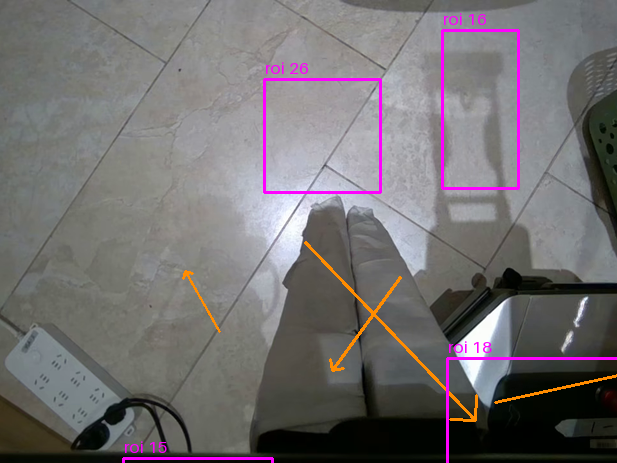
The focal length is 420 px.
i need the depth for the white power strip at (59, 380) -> 677 millimeters
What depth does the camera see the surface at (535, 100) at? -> 742 millimeters
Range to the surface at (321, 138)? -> 731 millimeters
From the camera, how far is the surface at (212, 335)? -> 708 millimeters
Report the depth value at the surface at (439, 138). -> 735 millimeters
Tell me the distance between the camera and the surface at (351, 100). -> 736 millimeters
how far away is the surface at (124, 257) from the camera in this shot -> 712 millimeters
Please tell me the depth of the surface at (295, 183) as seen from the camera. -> 725 millimeters
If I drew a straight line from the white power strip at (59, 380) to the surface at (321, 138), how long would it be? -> 598 millimeters
